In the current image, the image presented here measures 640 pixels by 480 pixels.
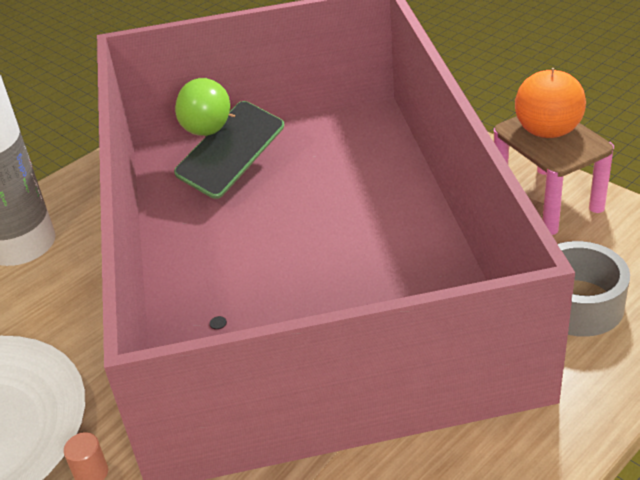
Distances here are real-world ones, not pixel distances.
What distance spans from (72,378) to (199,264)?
21.6 cm

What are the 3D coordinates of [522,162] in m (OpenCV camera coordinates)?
(0.262, -0.100, 1.205)

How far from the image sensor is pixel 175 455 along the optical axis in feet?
2.749

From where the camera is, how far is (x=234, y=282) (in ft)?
3.511

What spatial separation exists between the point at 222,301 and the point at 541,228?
381 mm

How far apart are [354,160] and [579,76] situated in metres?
1.632

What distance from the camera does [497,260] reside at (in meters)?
0.977

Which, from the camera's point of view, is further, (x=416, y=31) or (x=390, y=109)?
(x=390, y=109)

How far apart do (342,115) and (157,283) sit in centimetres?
39.8

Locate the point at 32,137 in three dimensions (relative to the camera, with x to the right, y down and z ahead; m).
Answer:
(-0.824, -0.294, 2.671)

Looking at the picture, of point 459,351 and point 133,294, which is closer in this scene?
point 459,351

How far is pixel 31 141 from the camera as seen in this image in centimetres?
265.5

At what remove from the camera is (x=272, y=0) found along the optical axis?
322.1 cm

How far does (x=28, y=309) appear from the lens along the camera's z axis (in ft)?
3.515

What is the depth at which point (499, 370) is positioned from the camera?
0.852 m

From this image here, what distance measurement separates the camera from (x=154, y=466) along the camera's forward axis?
84.2 centimetres

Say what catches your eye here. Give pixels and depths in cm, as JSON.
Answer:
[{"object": "cylinder", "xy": [85, 457], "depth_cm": 84.7}]

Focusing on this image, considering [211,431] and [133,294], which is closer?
[211,431]
